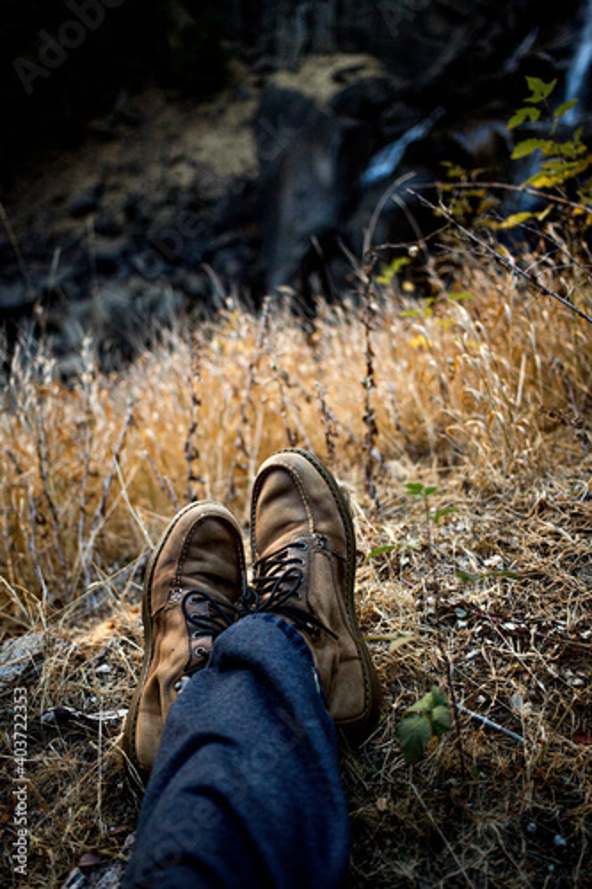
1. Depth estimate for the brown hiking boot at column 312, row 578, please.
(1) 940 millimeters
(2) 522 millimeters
2
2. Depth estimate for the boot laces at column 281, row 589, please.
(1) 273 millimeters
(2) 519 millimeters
2
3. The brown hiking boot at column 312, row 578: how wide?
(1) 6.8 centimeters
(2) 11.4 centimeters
2
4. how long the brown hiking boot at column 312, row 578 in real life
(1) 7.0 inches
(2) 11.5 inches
2
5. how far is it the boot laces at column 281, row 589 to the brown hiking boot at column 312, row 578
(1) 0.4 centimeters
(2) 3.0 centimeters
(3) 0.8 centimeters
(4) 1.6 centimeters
2
